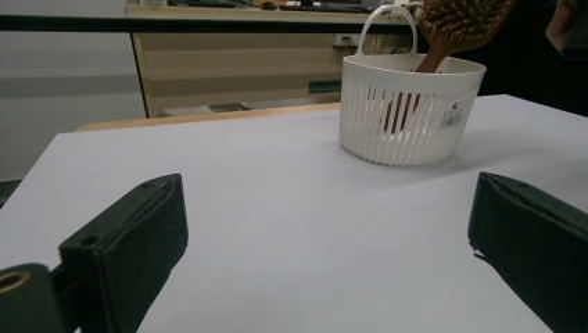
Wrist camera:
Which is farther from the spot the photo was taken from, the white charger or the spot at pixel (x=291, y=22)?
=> I can't answer that: there isn't a white charger in the photo.
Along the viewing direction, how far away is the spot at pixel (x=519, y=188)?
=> Approximately 7.5cm.
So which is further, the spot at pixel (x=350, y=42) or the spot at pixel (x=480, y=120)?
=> The spot at pixel (x=350, y=42).
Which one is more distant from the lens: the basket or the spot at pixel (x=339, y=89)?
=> The spot at pixel (x=339, y=89).
